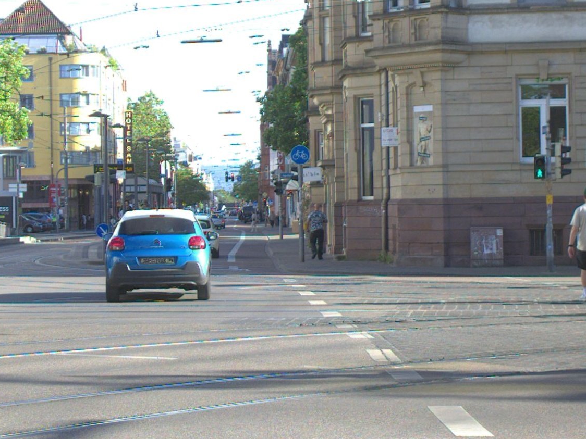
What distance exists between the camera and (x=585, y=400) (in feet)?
46.0

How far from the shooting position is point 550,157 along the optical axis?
50.0 metres

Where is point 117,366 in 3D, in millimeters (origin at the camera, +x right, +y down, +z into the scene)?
(-1700, 1414, 17222)

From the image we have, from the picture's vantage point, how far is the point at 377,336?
21.4 meters

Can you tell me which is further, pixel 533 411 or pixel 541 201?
pixel 541 201

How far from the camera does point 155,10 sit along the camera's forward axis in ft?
111

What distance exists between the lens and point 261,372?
54.5 feet

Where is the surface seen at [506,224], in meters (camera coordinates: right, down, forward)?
(5.28, 0.13, 44.44)

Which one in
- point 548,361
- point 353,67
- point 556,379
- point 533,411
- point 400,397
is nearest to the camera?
point 533,411

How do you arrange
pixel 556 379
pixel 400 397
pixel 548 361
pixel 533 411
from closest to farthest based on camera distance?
pixel 533 411 < pixel 400 397 < pixel 556 379 < pixel 548 361

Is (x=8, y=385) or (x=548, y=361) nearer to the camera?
(x=8, y=385)

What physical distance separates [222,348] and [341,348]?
4.63ft

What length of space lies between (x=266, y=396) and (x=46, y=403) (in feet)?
5.87

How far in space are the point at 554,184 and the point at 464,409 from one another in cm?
2964

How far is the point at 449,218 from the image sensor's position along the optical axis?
44.6 m

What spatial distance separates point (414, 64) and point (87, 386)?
100 feet

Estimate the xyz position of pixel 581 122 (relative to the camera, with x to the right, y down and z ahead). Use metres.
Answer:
(8.01, -2.69, 49.94)

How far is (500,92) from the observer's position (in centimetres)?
4454

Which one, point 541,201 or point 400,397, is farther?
point 541,201

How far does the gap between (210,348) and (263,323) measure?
14.9ft

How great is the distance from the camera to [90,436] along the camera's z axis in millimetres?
11701

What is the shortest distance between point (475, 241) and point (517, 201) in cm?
143

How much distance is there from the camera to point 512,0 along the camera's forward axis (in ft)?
146
